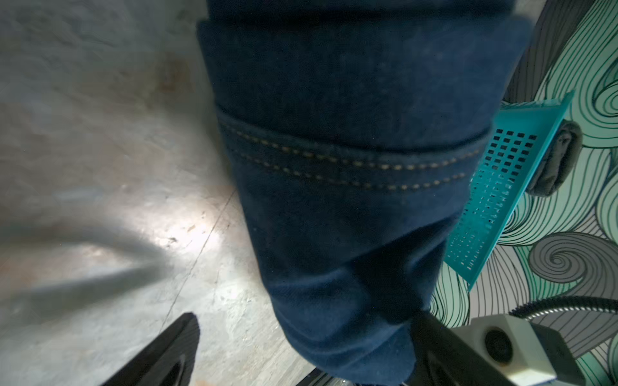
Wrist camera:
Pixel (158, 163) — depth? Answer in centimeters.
8.5
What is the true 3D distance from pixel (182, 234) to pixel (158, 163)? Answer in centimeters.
3.3
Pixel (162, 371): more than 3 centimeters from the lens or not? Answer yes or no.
Yes.
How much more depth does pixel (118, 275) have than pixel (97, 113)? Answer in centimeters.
2.1
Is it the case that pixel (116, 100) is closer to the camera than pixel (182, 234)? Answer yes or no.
Yes.
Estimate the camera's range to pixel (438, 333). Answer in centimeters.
7.7
